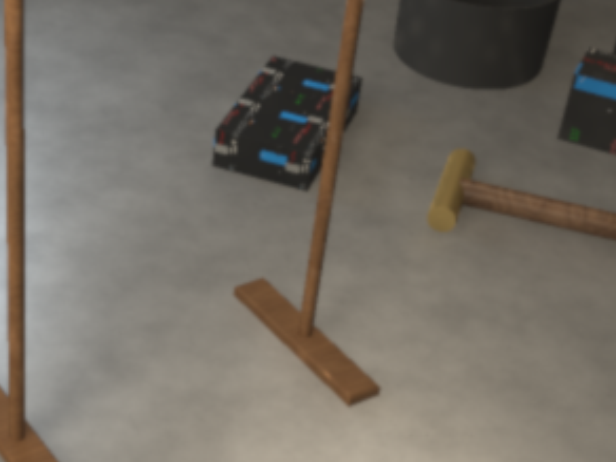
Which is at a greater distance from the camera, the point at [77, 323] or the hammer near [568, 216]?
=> The hammer near [568, 216]
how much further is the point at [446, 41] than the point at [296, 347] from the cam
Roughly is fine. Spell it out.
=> Thirty-nine centimetres
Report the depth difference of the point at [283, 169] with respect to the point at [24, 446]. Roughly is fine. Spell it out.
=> Thirty-four centimetres
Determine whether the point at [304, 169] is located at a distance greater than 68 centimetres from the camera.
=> Yes
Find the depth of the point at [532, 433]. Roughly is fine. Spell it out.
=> One hundred eleven centimetres
